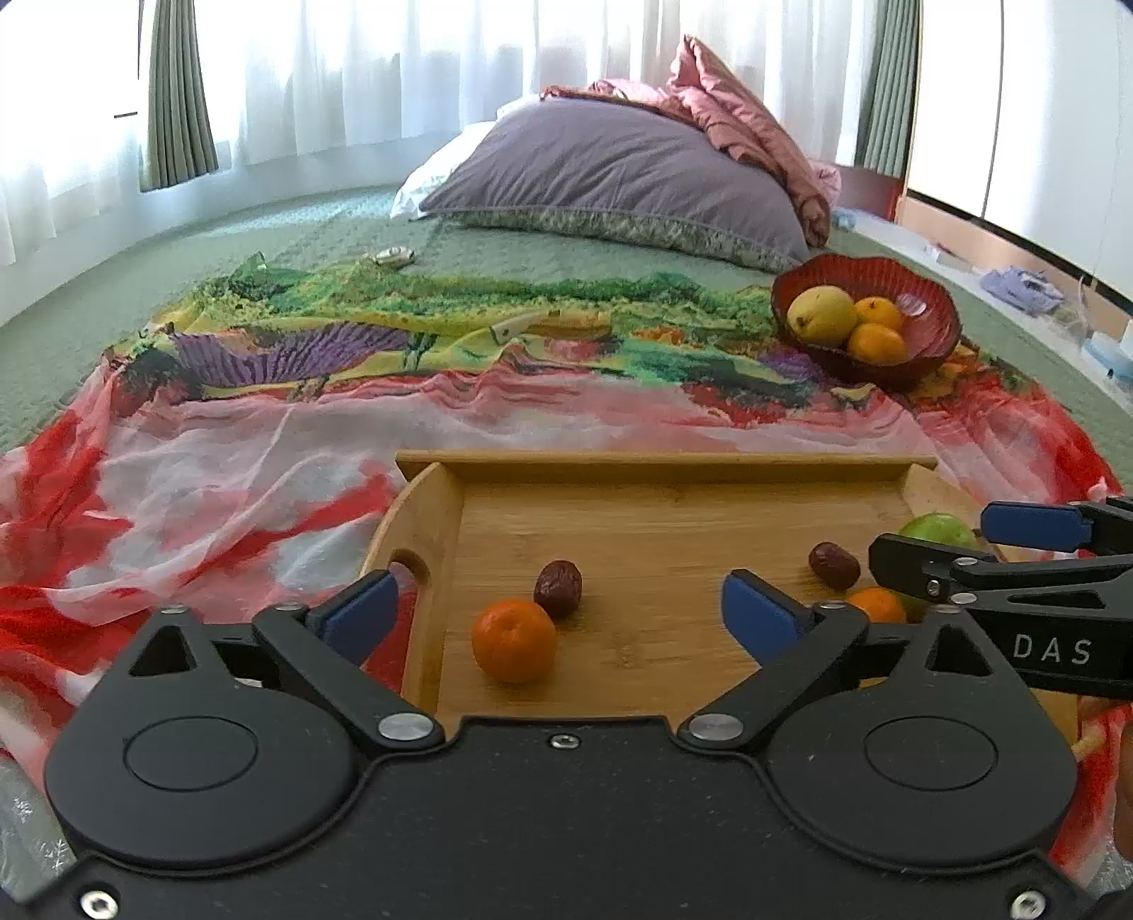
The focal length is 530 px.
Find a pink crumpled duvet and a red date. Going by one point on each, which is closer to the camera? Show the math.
Pink crumpled duvet: pixel (750, 134), depth ≈ 84.4 cm
Red date: pixel (559, 586), depth ≈ 23.9 cm
Comparison: 23.9 < 84.4
Closer: red date
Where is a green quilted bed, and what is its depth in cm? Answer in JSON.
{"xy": [340, 226], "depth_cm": 95.4}
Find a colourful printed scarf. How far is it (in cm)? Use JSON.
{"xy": [297, 367], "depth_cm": 44.0}
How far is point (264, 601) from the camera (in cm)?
23.4
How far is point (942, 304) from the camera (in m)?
0.467
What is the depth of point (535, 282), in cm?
64.3
